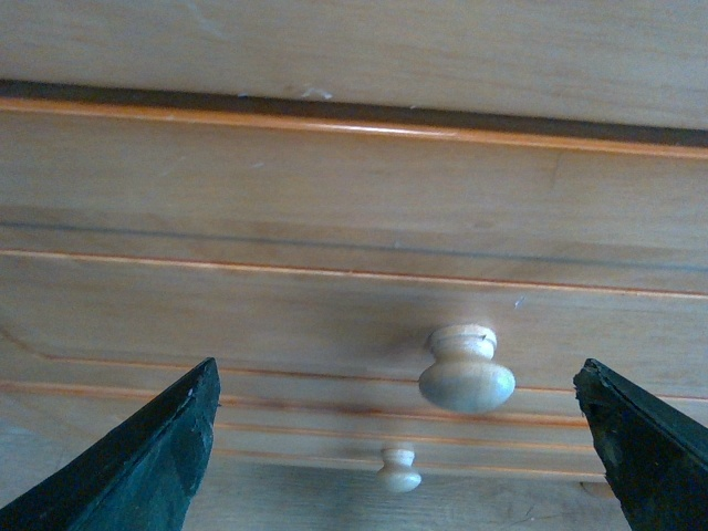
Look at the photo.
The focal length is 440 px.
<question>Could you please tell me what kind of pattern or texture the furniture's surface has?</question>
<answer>Wood grain</answer>
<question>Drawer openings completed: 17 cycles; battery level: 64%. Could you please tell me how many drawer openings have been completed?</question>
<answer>17 cycles</answer>
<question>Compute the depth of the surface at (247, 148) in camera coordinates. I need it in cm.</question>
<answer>7.1 centimetres</answer>
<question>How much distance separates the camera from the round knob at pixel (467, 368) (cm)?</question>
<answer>11.0 centimetres</answer>
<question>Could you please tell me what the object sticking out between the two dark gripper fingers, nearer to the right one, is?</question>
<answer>A round wooden knob</answer>
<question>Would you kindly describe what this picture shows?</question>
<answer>A close view looking down the front of a light wooden piece of furniture with round knobs, with two dark gripper fingers at the lower left and lower right.</answer>
